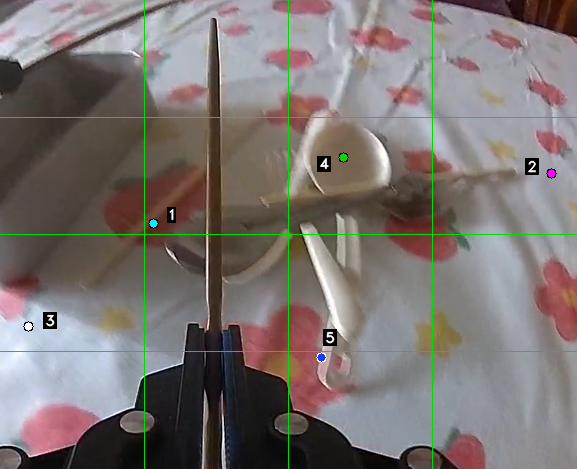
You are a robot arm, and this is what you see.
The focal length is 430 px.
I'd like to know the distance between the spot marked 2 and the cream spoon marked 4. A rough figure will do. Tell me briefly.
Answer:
About 7 inches, straight-line.
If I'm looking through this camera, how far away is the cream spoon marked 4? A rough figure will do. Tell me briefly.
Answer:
Looks like 11 inches.
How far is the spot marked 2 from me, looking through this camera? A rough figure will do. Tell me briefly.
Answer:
12 inches or so.
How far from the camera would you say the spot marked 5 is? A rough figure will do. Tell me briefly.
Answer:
Roughly 8 inches.
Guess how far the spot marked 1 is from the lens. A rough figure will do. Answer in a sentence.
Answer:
The spot marked 1 sits about 10 inches away.
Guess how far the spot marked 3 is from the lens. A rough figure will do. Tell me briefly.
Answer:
Looks like 8 inches.
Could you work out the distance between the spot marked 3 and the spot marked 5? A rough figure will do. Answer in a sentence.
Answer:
My estimate is 7 inches.
